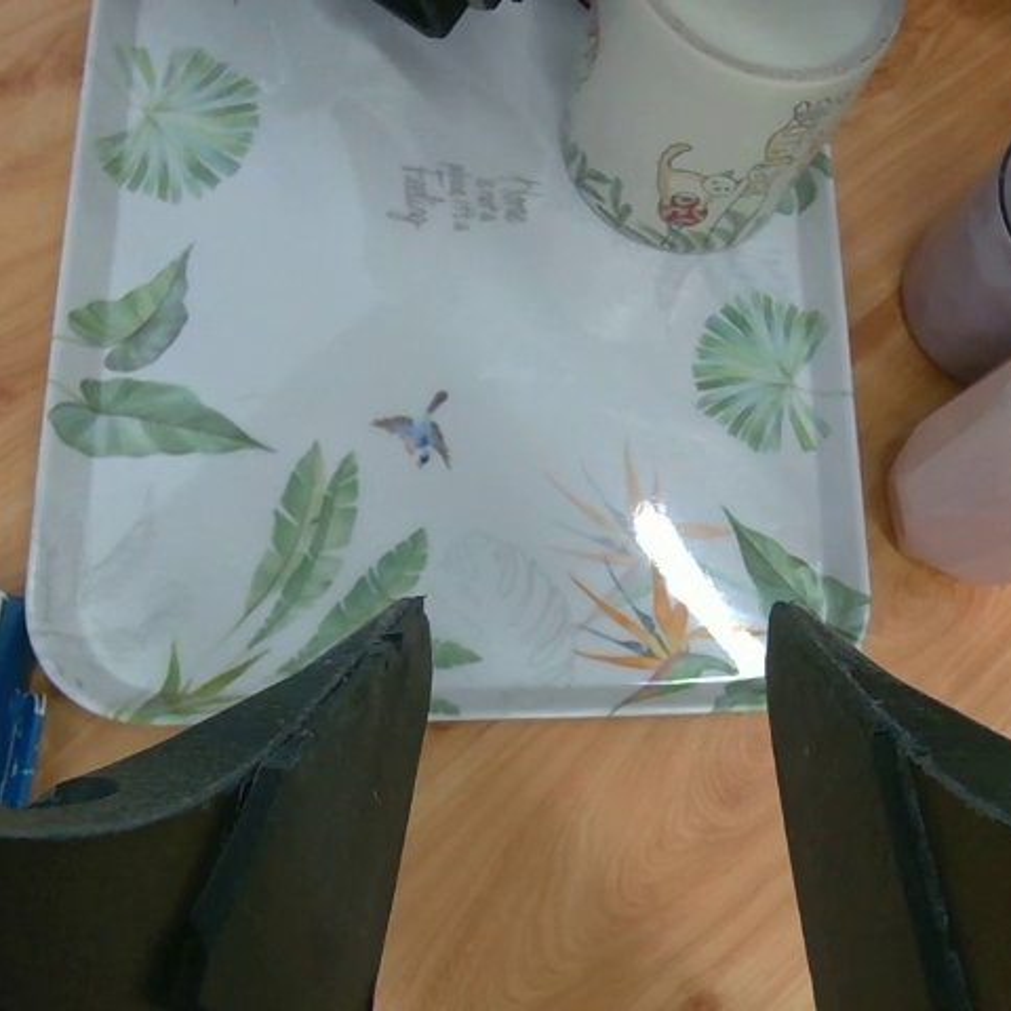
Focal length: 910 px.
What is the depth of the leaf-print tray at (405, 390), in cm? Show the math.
Actual size ≈ 30.8 cm
Edges: (51, 361), (847, 361)
Size in pixels = 847 - 51 = 796 px
Distance = focal length · actual size / size in pixels = 910 · 30.8 / 796 = 35.2 cm
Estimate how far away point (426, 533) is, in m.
0.35
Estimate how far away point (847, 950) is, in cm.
10.1
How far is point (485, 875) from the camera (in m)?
0.33
